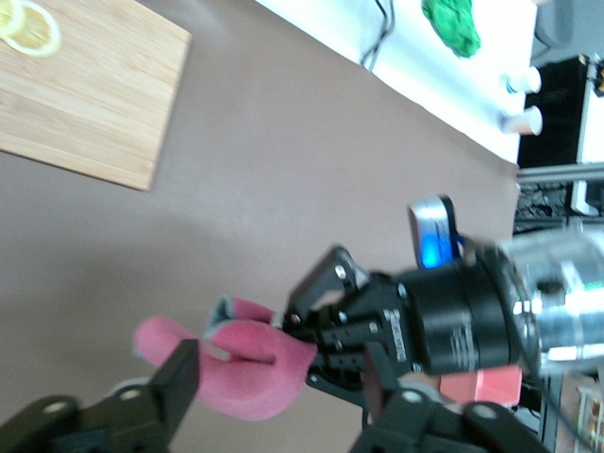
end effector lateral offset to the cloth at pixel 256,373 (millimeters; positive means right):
-17
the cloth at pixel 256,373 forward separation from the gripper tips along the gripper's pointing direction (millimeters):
36
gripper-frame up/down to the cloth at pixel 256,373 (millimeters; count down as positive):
+20
